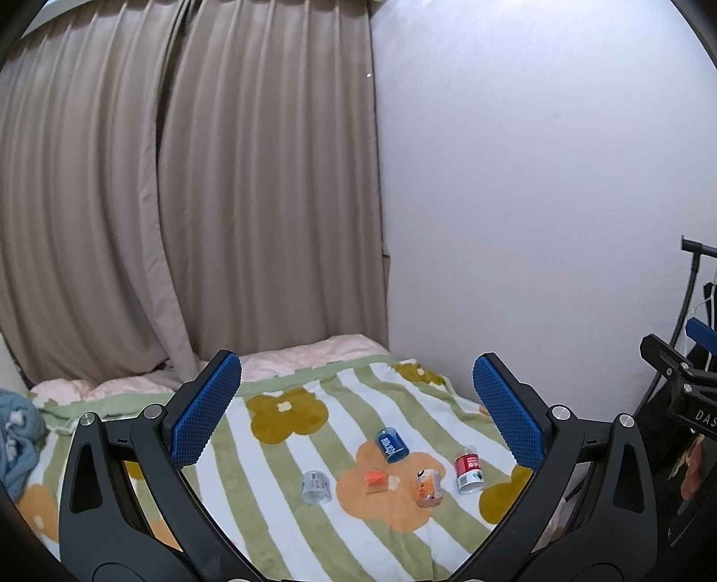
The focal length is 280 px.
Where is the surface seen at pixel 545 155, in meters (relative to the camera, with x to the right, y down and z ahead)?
(0.495, -0.353, 0.533)

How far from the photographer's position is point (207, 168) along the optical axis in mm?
847

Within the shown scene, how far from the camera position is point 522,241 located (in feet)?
2.176

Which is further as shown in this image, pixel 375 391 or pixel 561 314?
pixel 375 391

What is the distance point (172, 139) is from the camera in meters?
0.728

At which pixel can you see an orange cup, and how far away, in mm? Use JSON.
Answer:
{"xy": [428, 488], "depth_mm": 481}

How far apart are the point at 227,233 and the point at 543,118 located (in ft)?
3.637

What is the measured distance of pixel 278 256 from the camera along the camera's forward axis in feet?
3.481

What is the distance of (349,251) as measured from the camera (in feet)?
3.861

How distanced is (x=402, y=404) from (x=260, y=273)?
2.316ft

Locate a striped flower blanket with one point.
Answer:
(287,528)

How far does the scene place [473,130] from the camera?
702 millimetres

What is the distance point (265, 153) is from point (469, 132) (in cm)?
75.2

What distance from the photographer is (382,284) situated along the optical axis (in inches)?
49.50

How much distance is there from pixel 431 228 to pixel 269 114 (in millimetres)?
793

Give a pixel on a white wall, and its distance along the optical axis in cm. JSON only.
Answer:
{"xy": [537, 201], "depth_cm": 59.4}

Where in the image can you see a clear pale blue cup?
[316,486]

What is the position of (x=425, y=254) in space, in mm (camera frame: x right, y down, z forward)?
(262, -135, 1015)

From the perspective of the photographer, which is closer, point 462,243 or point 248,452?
point 248,452

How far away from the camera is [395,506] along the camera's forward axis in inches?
18.95
